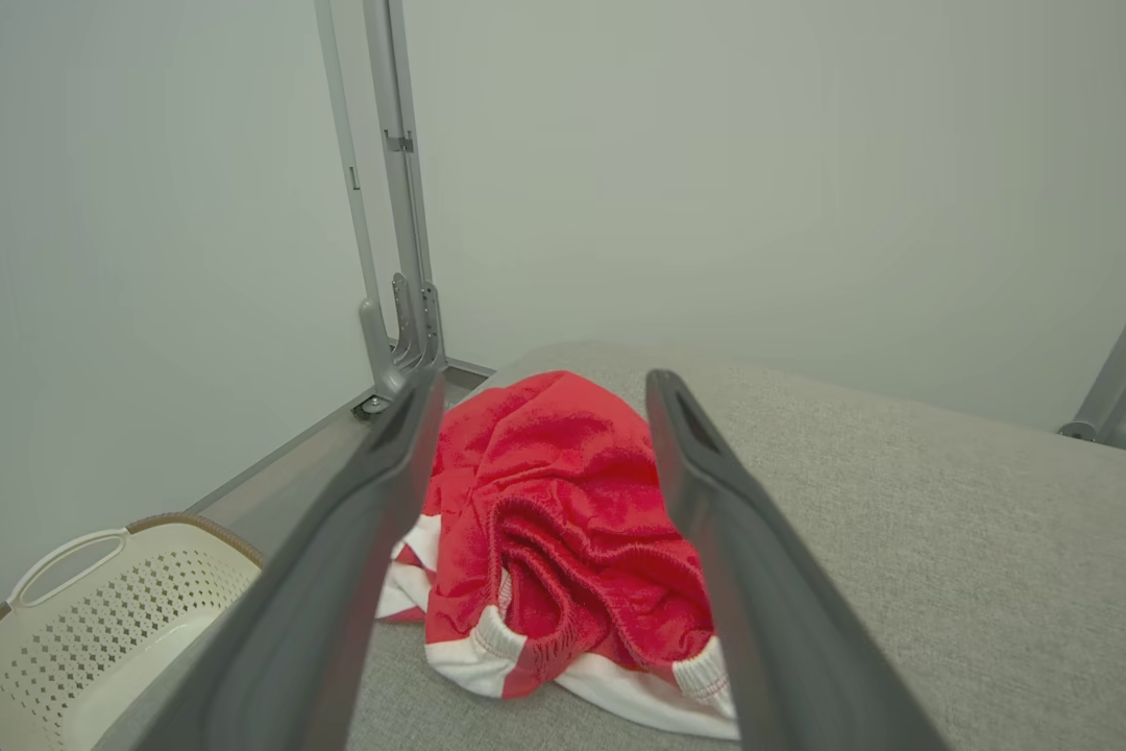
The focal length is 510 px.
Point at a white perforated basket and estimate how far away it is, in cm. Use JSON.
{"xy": [67, 650], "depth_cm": 52.1}
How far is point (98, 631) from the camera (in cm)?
54.6
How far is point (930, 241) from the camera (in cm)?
57.7
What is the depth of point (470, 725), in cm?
20.4
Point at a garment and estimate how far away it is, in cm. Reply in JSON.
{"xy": [544, 566], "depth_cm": 22.3}
